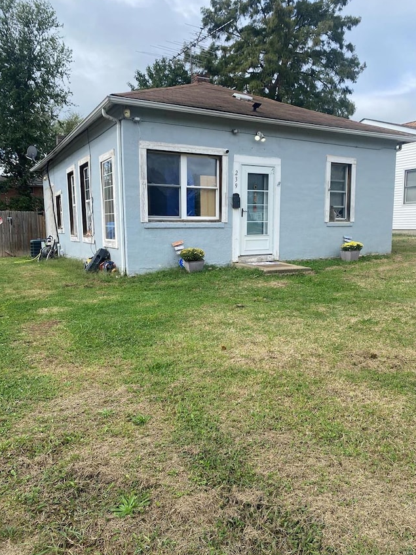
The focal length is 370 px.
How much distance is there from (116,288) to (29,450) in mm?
4534

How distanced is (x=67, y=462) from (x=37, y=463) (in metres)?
0.15

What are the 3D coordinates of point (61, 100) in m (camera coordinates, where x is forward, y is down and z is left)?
(20.45, -9.73, 8.02)

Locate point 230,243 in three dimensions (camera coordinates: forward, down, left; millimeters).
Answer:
(8264, -762, -493)

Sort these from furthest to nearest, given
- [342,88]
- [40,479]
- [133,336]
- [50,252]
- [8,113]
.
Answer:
[342,88]
[8,113]
[50,252]
[133,336]
[40,479]

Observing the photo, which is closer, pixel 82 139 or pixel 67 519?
pixel 67 519

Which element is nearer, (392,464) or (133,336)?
(392,464)

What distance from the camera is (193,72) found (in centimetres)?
2311

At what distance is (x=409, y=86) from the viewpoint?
11.6 meters

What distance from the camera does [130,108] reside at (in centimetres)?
689

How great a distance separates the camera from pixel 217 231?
8.07 metres

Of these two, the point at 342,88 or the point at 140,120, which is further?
the point at 342,88

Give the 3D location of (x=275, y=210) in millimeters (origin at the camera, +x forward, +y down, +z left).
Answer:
(8708, -1567, -1575)

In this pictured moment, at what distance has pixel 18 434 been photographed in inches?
82.6

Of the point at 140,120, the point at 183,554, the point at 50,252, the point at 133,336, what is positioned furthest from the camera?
the point at 50,252

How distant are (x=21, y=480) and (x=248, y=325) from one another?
2.76 meters

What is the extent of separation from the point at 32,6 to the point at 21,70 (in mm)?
3302

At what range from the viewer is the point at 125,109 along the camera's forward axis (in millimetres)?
6834

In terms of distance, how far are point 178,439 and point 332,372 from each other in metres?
1.38

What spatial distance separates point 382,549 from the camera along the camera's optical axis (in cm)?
139

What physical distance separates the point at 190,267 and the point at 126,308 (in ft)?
8.65

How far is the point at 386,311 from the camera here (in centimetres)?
460

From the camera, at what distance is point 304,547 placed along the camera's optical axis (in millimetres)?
1406
